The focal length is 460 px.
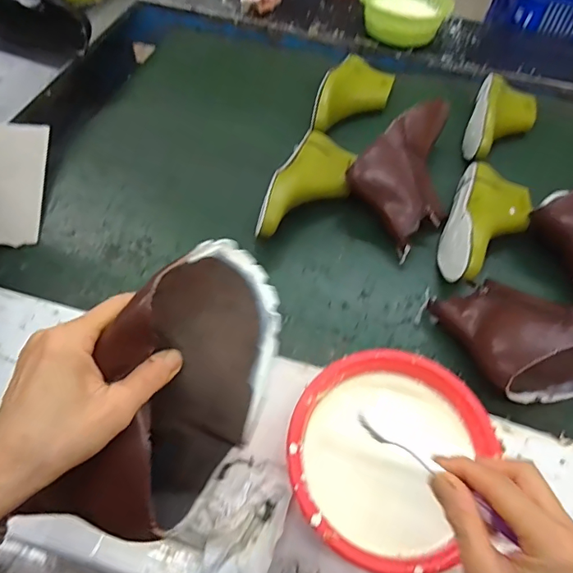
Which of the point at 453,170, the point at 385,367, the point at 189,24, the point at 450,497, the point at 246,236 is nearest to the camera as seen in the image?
the point at 450,497

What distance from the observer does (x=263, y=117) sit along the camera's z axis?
0.832 meters

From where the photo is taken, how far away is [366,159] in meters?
0.676

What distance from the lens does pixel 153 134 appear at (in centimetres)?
80.5

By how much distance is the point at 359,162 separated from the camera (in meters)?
0.678

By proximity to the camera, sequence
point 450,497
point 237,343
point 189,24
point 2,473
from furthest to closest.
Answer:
point 189,24 → point 237,343 → point 450,497 → point 2,473

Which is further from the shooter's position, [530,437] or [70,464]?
[530,437]

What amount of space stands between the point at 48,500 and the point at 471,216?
1.870 feet

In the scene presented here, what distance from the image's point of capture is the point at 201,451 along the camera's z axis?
1.272 feet

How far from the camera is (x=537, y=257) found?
26.89 inches

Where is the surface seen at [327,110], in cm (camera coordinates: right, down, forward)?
(7.2, -30.5, 78.7)

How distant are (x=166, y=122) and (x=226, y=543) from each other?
0.675m

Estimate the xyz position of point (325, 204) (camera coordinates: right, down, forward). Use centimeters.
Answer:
(6.3, -13.1, 73.1)

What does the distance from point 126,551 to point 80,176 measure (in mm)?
561

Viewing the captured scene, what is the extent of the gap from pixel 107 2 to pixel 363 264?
0.835 meters

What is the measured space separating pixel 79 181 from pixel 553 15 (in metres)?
1.091

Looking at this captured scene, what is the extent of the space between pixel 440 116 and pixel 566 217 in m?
0.268

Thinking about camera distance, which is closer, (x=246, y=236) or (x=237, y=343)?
(x=237, y=343)

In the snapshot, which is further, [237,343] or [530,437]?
[530,437]

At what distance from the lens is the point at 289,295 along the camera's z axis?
0.627 m

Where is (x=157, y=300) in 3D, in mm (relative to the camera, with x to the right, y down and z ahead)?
(-95, 10, 344)

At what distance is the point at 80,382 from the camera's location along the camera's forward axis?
0.947ft

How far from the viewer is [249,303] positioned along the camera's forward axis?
1.233ft
